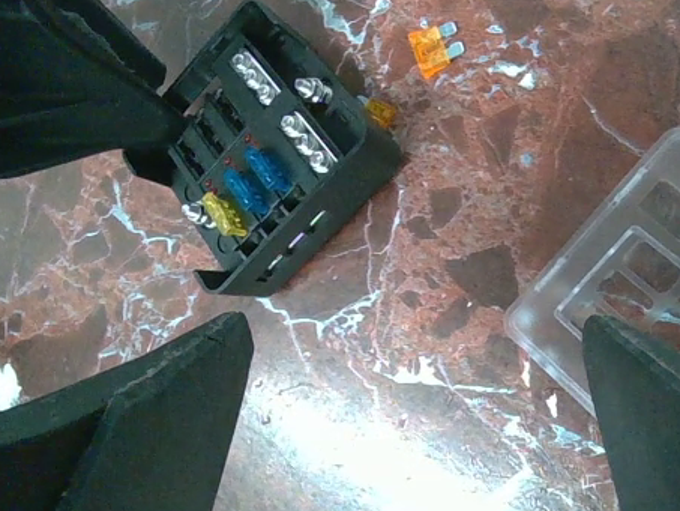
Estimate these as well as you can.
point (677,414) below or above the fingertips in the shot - Below.
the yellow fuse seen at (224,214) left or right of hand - Left.
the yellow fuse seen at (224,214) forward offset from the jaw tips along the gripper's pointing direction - 7.4 centimetres.
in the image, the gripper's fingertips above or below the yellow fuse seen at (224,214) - Below.
